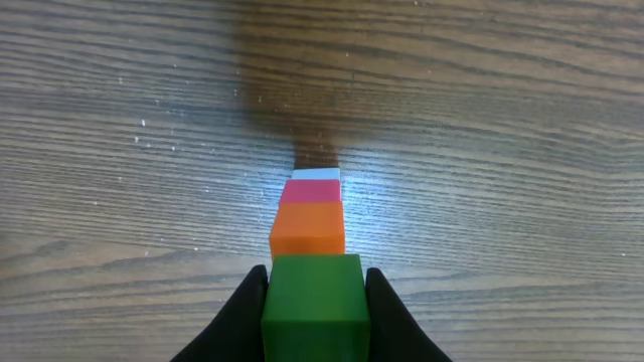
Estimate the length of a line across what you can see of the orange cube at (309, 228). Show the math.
Real span ≈ 2.5 cm
Edges: (272, 231), (343, 226)
Span in pixels = √((343 - 272)² + (231 - 226)²) = 71 px
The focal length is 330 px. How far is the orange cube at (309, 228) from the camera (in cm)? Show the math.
Distance = focal length × real span / span in pixels = 330 × 2.5 / 71 = 11.6 cm
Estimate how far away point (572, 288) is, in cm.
20.6
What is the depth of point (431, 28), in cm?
15.6
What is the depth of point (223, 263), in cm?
20.7
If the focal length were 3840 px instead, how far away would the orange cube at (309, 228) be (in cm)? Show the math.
Distance = focal length × real span / span in pixels = 3840 × 2.5 / 71 = 135.2 cm
